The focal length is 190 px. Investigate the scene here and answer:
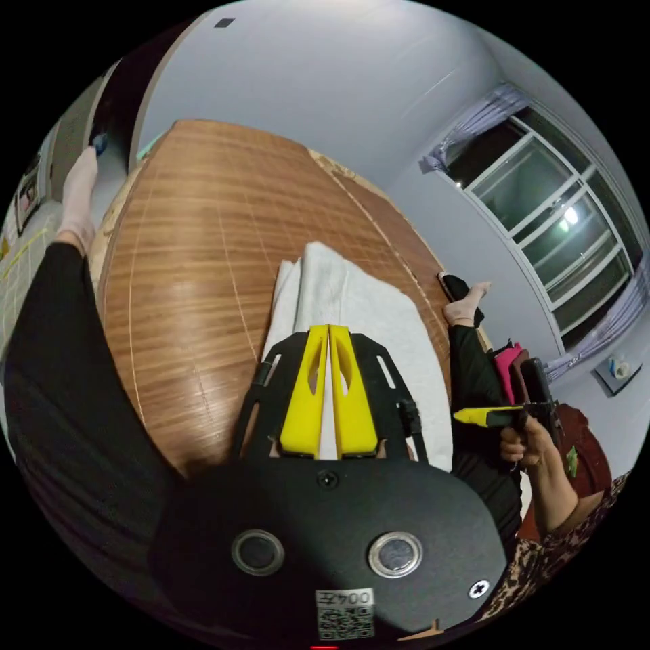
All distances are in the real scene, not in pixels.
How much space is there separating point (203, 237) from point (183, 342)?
172 mm

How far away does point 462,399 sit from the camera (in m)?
0.401

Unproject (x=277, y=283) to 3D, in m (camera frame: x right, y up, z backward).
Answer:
(-0.074, 0.071, -0.266)

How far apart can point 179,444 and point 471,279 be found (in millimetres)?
2308

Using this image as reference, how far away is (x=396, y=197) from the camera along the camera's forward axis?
1.995 metres

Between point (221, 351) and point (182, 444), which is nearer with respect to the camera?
point (182, 444)

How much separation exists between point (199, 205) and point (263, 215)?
0.424 feet

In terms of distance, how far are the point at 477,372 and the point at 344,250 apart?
0.491 m

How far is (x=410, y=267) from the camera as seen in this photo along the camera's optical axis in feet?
2.236

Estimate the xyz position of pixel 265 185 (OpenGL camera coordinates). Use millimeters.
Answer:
(-165, 384, -396)

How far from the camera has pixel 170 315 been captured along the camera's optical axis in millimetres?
171

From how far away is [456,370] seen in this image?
48.0cm

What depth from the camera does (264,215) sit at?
1.099 feet

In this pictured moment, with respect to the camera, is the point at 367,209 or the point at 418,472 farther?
the point at 367,209

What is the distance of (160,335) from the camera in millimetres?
157

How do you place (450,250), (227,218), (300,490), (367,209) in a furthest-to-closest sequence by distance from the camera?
(450,250)
(367,209)
(227,218)
(300,490)

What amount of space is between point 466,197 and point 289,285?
7.927 ft

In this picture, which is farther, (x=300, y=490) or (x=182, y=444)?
(x=182, y=444)

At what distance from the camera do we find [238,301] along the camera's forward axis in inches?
9.07

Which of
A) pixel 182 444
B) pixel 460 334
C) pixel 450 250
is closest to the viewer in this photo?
pixel 182 444

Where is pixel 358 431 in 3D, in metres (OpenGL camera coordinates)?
(0.011, -0.037, -0.065)

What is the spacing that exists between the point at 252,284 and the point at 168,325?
0.127 metres

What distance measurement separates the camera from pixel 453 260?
1.711 meters
